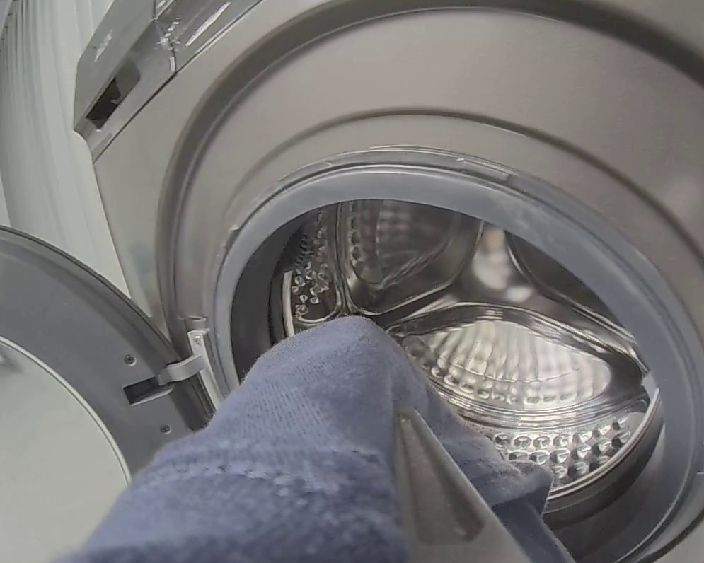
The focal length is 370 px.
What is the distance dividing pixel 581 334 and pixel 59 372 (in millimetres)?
545

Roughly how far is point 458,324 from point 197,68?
0.444 m

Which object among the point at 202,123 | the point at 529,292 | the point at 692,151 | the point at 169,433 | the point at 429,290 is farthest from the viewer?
the point at 429,290

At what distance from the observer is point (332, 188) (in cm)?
17.5

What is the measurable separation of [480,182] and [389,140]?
46mm

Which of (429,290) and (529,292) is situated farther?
(429,290)

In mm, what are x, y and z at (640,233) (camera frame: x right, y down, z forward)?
(107, -13, 114)

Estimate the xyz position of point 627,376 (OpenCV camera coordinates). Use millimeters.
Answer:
(346, 135, 402)

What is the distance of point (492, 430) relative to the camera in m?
0.498

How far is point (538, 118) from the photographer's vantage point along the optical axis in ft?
0.389

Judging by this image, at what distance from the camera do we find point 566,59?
0.102 m

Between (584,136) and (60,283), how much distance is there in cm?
35.3

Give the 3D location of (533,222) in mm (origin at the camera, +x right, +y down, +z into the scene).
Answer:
(69, -21, 130)

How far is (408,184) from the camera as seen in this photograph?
0.499 ft

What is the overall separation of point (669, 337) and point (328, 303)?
0.491 metres

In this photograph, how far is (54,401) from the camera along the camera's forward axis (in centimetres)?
25.8

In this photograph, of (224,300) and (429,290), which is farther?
(429,290)

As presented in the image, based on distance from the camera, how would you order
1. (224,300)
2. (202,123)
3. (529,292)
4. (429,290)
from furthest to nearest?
(429,290) → (529,292) → (224,300) → (202,123)

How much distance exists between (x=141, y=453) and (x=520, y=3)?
0.397 metres

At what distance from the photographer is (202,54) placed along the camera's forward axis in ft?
0.597

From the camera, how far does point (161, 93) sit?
0.216m

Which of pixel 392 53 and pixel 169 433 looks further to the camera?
pixel 169 433

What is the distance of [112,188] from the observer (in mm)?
309
